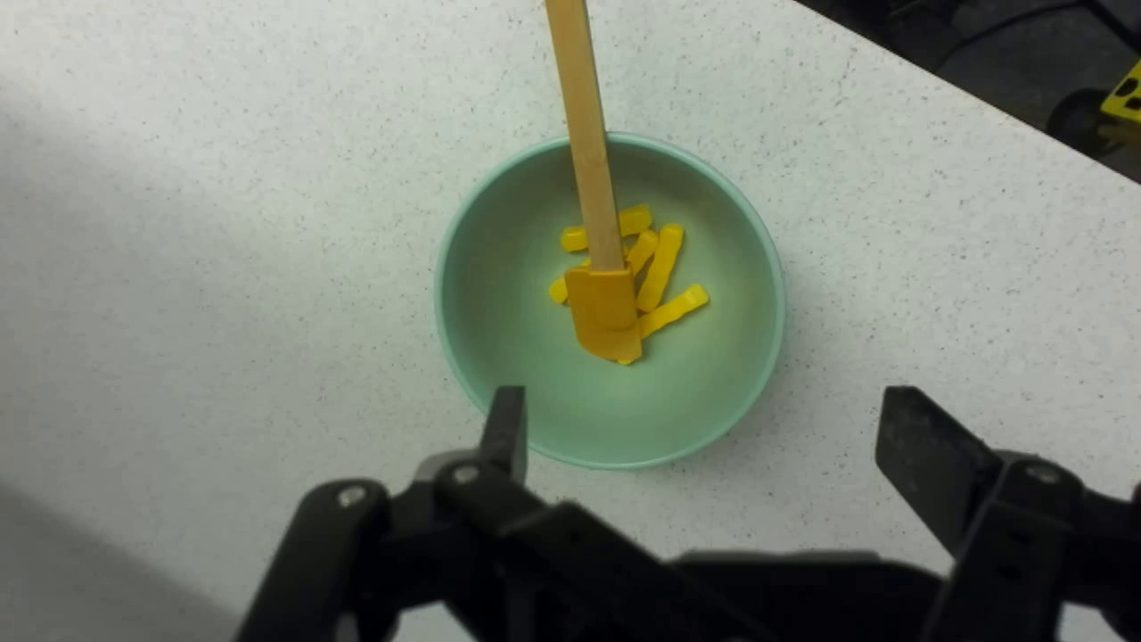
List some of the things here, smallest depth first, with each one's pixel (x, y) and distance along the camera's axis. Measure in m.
1. orange spatula: [602, 300], 0.353 m
2. yellow plastic object: [670, 236], 0.357 m
3. yellow plastic object: [634, 220], 0.357 m
4. yellow plastic object: [646, 244], 0.361 m
5. yellow plastic object: [605, 318], 0.362 m
6. yellow plastic object: [694, 297], 0.365 m
7. green bowl: [694, 378], 0.369 m

